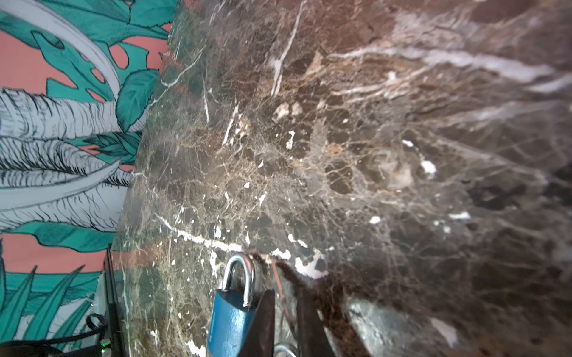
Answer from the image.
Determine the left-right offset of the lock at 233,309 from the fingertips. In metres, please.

left: 0.029 meters

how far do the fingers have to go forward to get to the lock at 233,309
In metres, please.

roughly 0.016 meters

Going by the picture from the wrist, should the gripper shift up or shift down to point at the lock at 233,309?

down

